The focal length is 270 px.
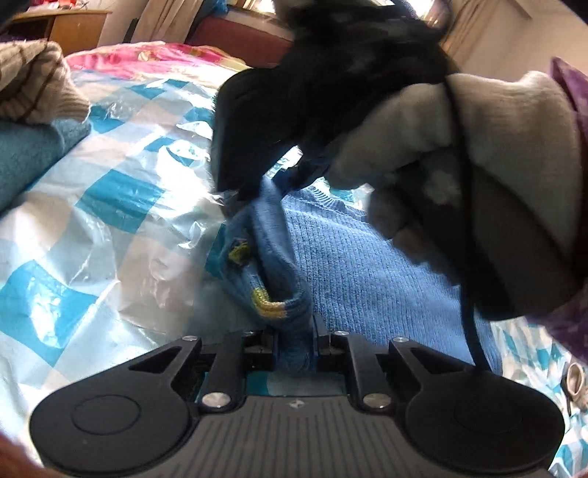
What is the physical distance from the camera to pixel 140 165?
0.699 ft

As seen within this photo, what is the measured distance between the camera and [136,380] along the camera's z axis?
6.1cm

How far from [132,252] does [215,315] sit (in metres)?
0.070

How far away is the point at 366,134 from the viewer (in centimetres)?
9.1

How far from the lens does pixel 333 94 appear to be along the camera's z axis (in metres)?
0.092

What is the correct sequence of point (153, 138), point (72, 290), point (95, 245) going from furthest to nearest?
point (153, 138) → point (95, 245) → point (72, 290)

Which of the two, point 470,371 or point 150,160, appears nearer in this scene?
point 470,371

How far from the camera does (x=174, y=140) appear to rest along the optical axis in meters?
0.278

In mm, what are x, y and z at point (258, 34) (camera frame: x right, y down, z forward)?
(-285, -1683, 1579)

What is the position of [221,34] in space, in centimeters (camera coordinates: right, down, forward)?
(-57.7, -169.7, 154.4)

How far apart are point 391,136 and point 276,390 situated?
13.5cm

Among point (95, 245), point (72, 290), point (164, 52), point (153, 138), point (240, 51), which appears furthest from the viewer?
point (240, 51)

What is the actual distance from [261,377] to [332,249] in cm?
13.3

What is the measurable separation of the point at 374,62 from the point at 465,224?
6.7 cm

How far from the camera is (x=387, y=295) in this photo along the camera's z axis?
225 mm

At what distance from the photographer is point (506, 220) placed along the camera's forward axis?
68 mm

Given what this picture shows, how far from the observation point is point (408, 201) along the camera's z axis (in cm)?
10.3

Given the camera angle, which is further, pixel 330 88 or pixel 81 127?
pixel 81 127

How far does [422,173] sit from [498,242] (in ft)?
0.125

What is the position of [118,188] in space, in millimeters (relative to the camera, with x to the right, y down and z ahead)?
(-139, -52, 179)

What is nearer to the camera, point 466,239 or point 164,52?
point 466,239

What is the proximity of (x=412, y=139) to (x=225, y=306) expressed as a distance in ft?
0.456

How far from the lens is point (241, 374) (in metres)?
0.073
